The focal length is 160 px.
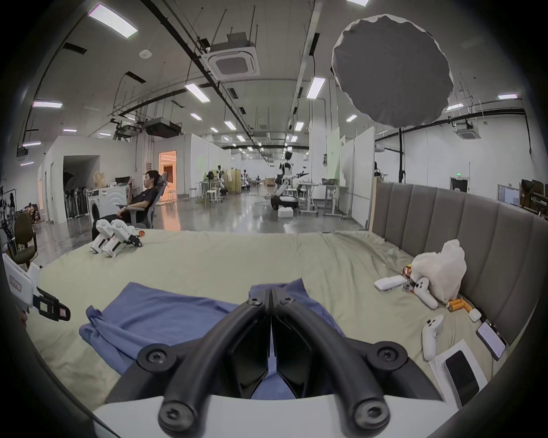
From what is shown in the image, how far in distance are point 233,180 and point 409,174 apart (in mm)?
7913

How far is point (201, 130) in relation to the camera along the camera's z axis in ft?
21.079

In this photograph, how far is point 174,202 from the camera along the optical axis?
5570 mm

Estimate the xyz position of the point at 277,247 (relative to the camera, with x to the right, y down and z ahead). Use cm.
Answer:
(1.8, 13.8, 80.2)

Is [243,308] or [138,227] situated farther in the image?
[138,227]

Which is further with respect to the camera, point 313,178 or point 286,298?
point 313,178

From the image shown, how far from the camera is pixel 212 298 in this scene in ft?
1.368

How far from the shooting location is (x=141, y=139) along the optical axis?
503.0 centimetres

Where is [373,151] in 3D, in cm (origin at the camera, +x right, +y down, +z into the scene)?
(157.5, -108.4, 212.2)

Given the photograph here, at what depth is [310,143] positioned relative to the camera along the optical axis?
5476 mm

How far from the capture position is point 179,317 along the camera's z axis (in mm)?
320

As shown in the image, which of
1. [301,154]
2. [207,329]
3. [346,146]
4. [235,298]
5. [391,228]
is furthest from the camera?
[301,154]

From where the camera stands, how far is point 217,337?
0.053 meters

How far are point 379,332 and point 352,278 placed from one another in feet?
0.785

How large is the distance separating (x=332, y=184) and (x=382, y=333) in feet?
11.944

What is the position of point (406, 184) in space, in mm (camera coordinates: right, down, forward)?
(696, -186, 653)

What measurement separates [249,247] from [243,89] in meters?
7.015

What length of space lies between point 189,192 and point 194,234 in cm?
613.8

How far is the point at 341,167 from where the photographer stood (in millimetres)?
3679

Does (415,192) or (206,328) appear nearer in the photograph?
(206,328)

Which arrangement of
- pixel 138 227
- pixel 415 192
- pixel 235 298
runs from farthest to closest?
pixel 138 227 > pixel 415 192 > pixel 235 298

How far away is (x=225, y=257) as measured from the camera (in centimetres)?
68.0

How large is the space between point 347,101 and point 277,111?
10.374 feet
